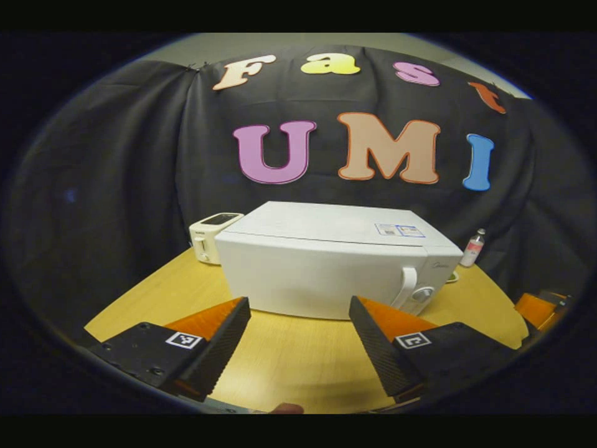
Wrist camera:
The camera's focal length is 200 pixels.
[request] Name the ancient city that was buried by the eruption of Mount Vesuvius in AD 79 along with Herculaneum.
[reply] Pompeii
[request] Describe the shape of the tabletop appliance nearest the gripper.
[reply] It is a rectangular box.
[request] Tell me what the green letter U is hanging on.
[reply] The U is purple, and it's on a black curtain.
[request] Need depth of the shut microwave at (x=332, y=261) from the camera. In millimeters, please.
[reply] The depth is 279 millimetres.
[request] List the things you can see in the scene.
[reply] There is a microwave, a cream-colored appliance, a bottle, a wooden table, a black curtain with colorful letters, and two gripper fingers.
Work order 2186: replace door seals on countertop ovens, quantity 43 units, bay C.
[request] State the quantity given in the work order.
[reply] The work order gives a quantity of 43 units.
